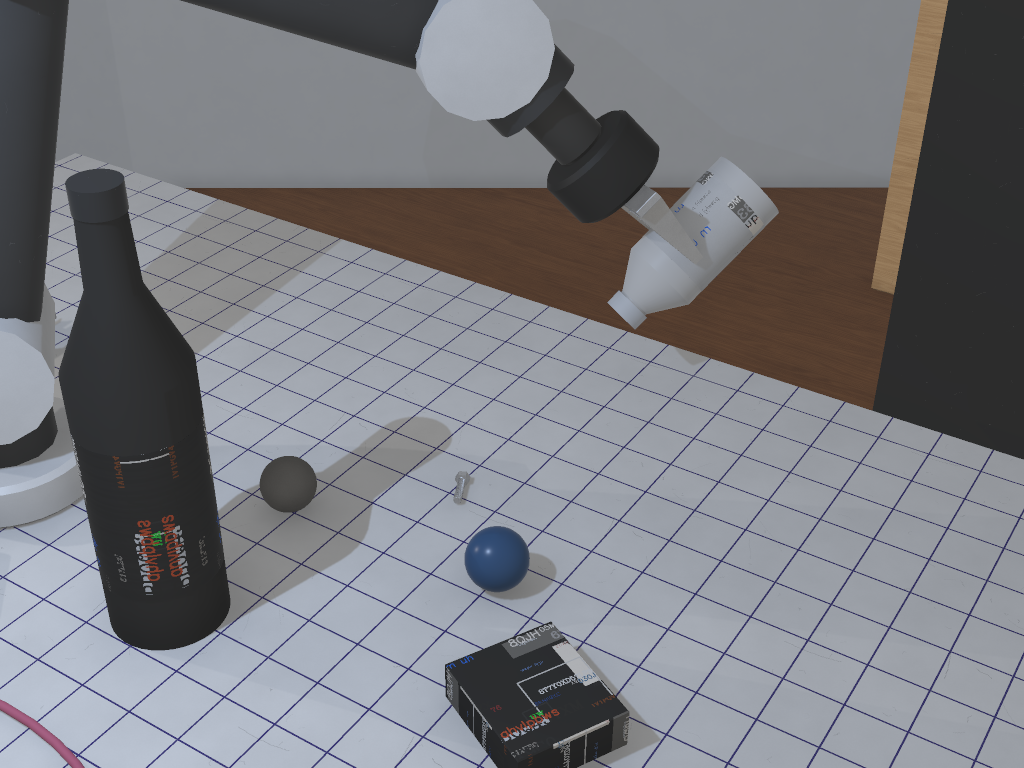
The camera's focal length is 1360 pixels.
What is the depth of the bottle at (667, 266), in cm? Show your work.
Actual size ~ 14.0 cm
Edge pixels: (620, 315), (753, 181)
Apparent size = sqrt((753 - 620)**2 + (315 - 181)**2) = 189 px
Depth = focal length * actual size / apparent size = 1360 * 14.0 / 189 = 100.7 cm
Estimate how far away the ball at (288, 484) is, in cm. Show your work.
Actual size ~ 3.9 cm
Edge pixels: (288, 456), (288, 512)
Apparent size = 512 - 456 = 56 px
Depth = focal length * actual size / apparent size = 1360 * 3.9 / 56 = 94.7 cm
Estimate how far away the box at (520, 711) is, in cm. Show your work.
Actual size ~ 7.9 cm
Edge pixels: (472, 731), (600, 679)
Apparent size = sqrt((600 - 472)**2 + (731 - 679)**2) = 138 px
Depth = focal length * actual size / apparent size = 1360 * 7.9 / 138 = 77.9 cm
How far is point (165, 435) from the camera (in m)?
0.767
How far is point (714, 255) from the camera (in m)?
1.016
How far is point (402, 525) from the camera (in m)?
0.950
